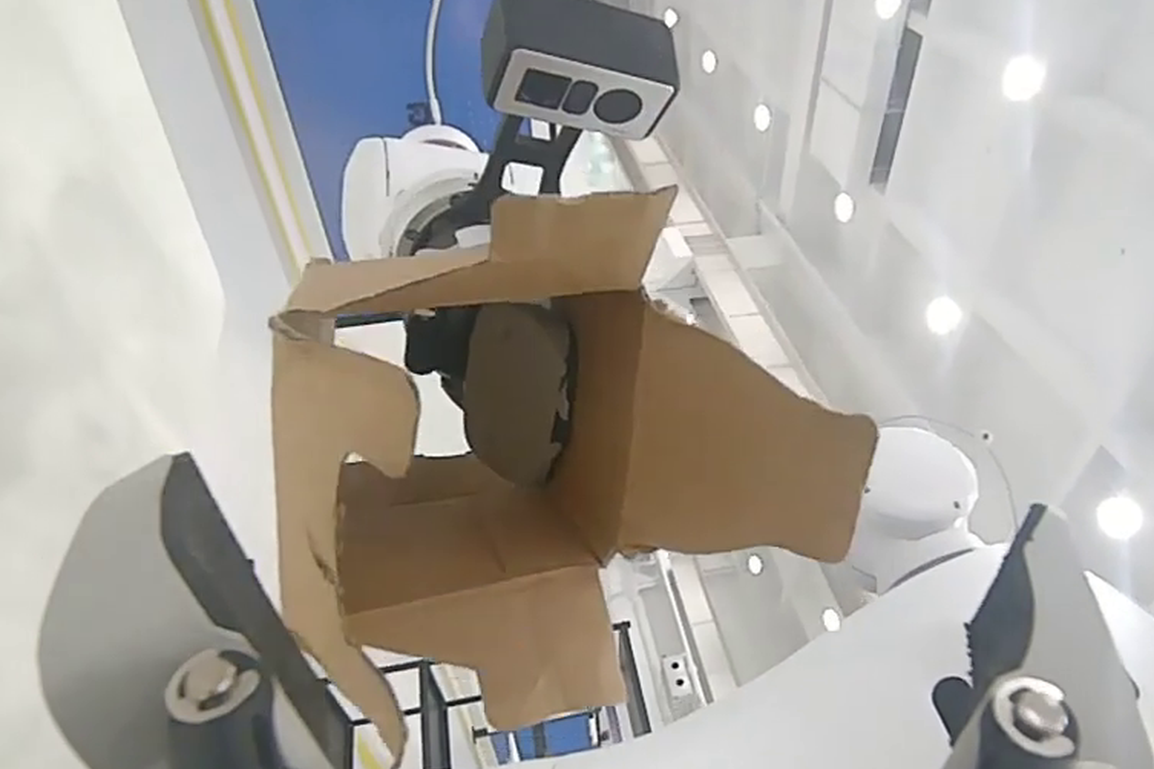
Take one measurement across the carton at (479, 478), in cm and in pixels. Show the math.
Real size ≈ 12.3 cm
Edges: (279, 548), (771, 376)
Size in pixels = √((771 - 279)² + (548 - 376)²) = 521 px
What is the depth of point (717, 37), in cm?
672.2
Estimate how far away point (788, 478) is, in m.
0.172
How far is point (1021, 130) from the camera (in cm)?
445.2
